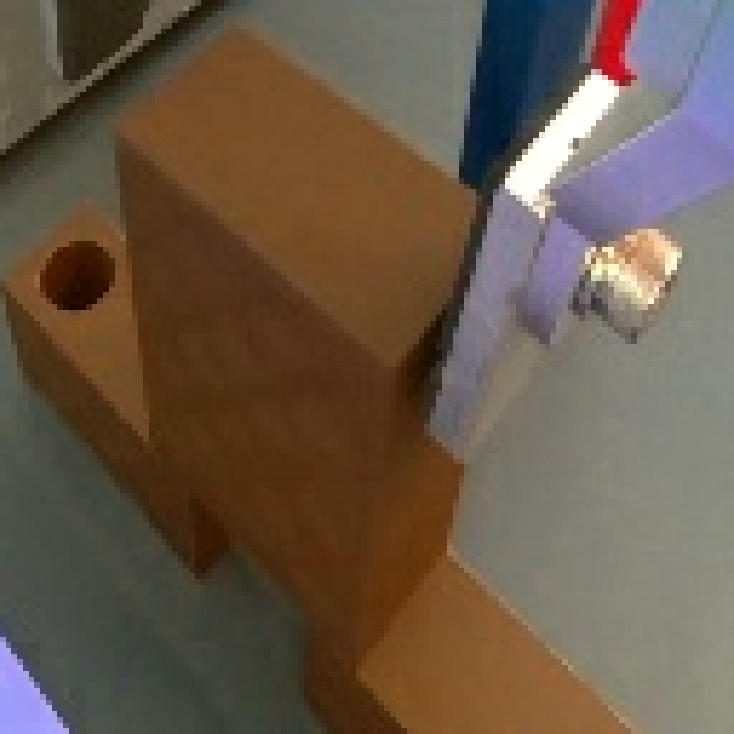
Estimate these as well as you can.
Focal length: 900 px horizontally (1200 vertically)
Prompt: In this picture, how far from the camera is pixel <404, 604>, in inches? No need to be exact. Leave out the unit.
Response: 7

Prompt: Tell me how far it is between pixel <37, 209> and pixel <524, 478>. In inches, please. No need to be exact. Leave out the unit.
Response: 6

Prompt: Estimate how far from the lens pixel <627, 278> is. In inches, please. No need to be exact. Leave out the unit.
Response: 5

